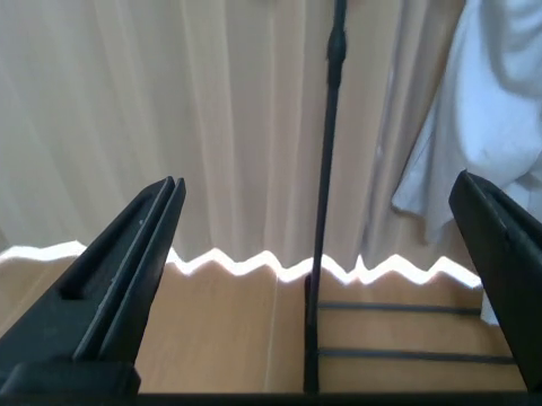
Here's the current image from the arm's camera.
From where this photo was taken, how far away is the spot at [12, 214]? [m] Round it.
1.36 metres.
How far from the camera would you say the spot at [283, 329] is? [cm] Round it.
118 centimetres.
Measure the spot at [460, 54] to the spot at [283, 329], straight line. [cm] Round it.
92 centimetres.
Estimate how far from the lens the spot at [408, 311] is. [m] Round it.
1.21 metres.
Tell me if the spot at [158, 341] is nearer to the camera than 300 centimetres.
Yes.
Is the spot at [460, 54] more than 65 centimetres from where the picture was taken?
Yes.
